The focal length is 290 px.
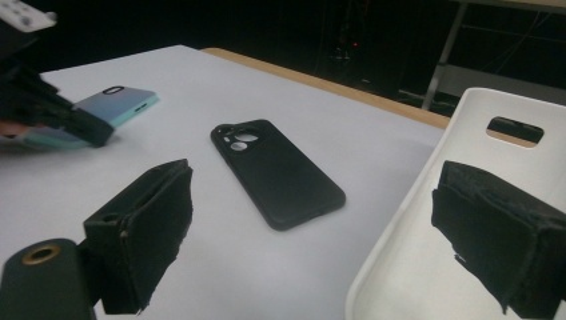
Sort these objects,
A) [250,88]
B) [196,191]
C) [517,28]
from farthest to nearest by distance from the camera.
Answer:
[517,28] > [250,88] > [196,191]

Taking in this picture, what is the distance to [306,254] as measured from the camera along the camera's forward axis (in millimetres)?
218

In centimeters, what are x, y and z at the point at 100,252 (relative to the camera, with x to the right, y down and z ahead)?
(-3.9, 2.0, 6.1)

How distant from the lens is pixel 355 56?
1994mm

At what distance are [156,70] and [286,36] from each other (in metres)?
1.144

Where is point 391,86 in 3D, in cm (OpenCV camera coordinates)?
(65.7, -44.2, 174.0)

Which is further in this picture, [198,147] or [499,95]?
[198,147]

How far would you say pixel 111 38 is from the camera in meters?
1.131

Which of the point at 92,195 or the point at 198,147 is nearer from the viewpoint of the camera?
the point at 92,195

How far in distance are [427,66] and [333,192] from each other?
1883 mm

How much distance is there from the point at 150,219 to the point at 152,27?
4.698ft

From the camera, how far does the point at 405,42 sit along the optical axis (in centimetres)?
156.4

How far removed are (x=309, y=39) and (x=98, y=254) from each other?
1.572 metres

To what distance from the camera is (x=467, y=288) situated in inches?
7.84

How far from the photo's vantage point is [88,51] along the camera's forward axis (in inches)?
42.44

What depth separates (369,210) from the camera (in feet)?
0.857

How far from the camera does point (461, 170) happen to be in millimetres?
82
